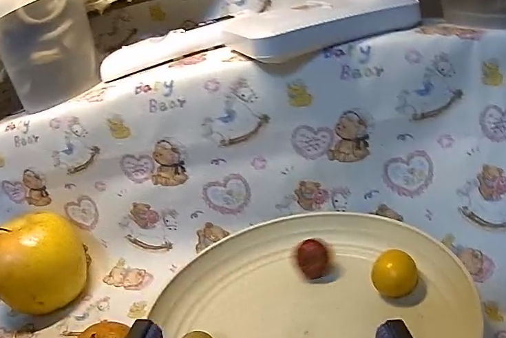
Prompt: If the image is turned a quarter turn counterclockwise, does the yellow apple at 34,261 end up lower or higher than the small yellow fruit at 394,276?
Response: Lower

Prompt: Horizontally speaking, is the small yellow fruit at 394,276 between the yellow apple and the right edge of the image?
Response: Yes

